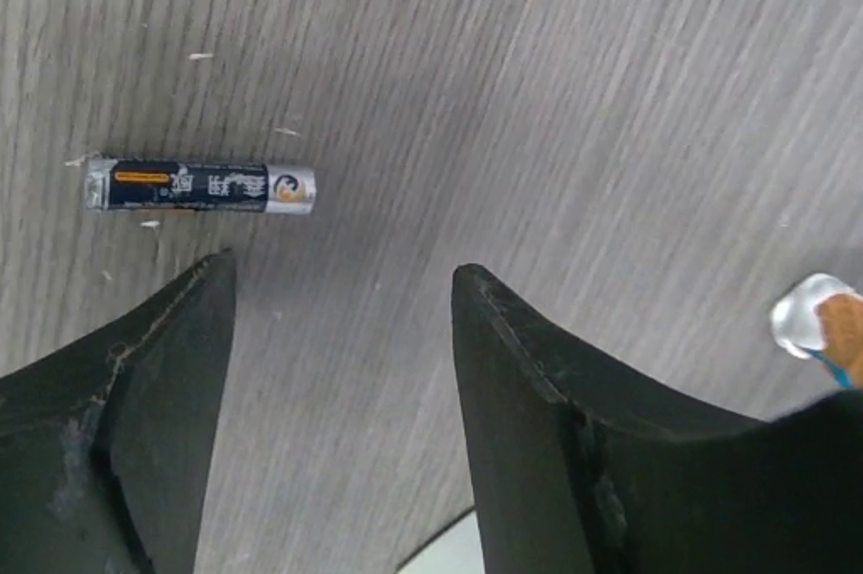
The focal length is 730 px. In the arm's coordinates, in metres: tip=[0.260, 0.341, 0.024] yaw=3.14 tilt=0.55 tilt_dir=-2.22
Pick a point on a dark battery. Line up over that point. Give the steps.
Dark battery: at (127, 184)
Where the gripper would land: (323, 247)
Error right in the picture ≈ -0.038 m
Error up in the picture ≈ 0.024 m
Picture right, in the arm's axes = (cos(yaw), sin(yaw)) = (cos(3.14), sin(3.14)) = (-1.000, 0.002)
Picture up, in the arm's axes = (-sin(yaw), cos(yaw)) = (-0.002, -1.000)
Move = error right · picture right + error up · picture up = -0.038 · (-1.000, 0.002) + 0.024 · (-0.002, -1.000) = (0.038, -0.024) m
Target = tip + move = (0.260, 0.341) + (0.038, -0.024) = (0.298, 0.317) m
Length of the move = √(0.038² + (-0.024)²) = 0.045 m
Lined up before the move (within 0.02 m)? 0.045 ≥ 0.02, so no
